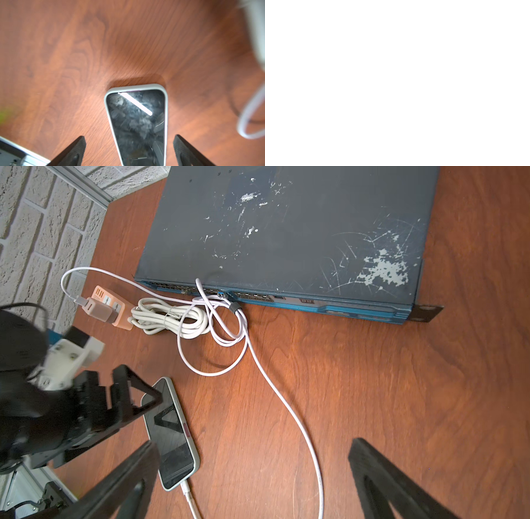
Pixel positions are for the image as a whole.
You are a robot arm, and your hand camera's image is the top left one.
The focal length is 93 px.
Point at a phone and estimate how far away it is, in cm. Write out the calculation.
Location: (136, 122)
Endpoints: (109, 124), (167, 124)
Size in pixels = 167 - 109 = 58 px
Real size ~ 7.8 cm
Distance from the camera = focal length * real size / size in pixels = 93 * 7.8 / 58 = 12.5 cm
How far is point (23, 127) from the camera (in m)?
0.164
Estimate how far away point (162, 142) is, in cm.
13.5
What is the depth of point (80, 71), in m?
0.114
